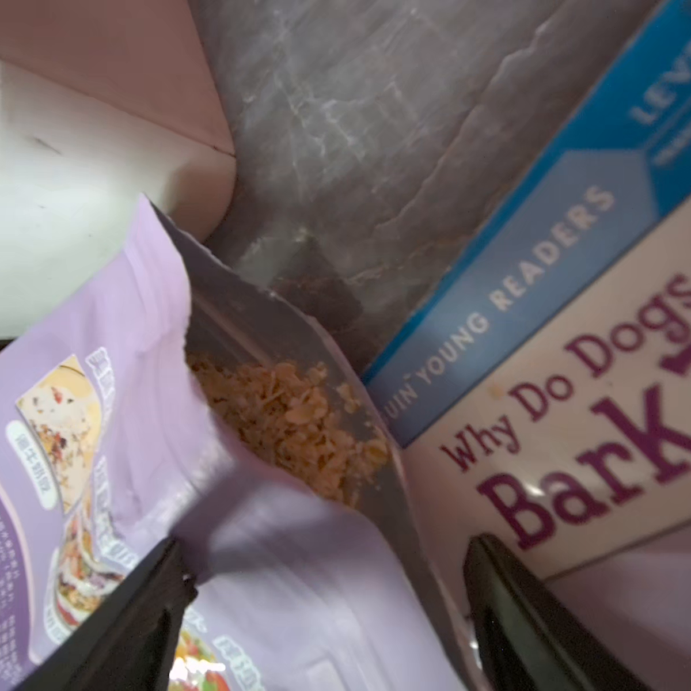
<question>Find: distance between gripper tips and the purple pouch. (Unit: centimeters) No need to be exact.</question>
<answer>9</answer>
